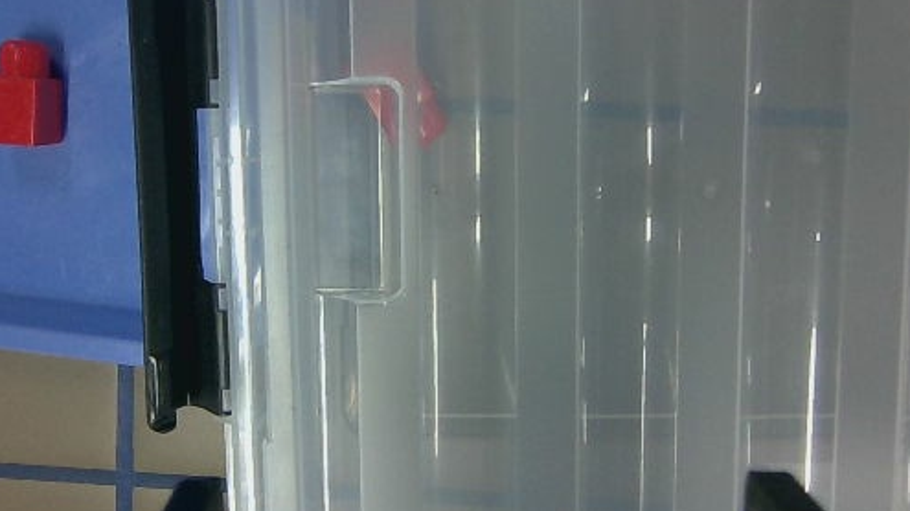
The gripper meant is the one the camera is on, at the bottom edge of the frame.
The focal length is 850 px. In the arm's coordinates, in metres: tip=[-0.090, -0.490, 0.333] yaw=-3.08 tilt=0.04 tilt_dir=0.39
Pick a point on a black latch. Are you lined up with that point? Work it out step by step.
Black latch: pixel (179, 203)
Where the gripper would land: (454, 218)
Gap right in the image ≈ -0.106 m
Gap up in the image ≈ 0.034 m
Image right, in the arm's axes = (cos(yaw), sin(yaw)) = (cos(-3.08), sin(-3.08)) = (-0.998, -0.062)
Image up, in the arm's axes = (-sin(yaw), cos(yaw)) = (0.062, -0.998)
Move = gap right × image right + gap up × image up = -0.106 × (-0.998, -0.062) + 0.034 × (0.062, -0.998) = (0.108, -0.027) m
Goal = tip + move = (-0.090, -0.490) + (0.108, -0.027) = (0.018, -0.517) m
Distance to move = √(0.108² + (-0.027)²) = 0.111 m
Lined up (within 0.02 m)? 0.111 ≥ 0.02, so no
